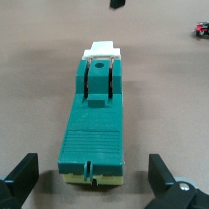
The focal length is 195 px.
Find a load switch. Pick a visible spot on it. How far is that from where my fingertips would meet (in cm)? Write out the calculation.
Where the fingertips would meet: at (93, 165), depth ≈ 16.4 cm
Load switch: at (94, 130), depth ≈ 14.2 cm
Forward = object depth - fingertip depth = 14.2 - 16.4 = -2.2 cm
Right of the fingertips ≈ 0.2 cm
Down from the fingertips ≈ -3.4 cm
Straight-line distance = sqrt(forward^2 + right^2 + down^2) = sqrt((-2.2)^2 + 0.2^2 + (-3.4)^2) = 4.1 cm
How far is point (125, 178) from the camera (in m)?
0.146
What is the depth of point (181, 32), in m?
0.343
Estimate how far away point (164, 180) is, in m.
0.115
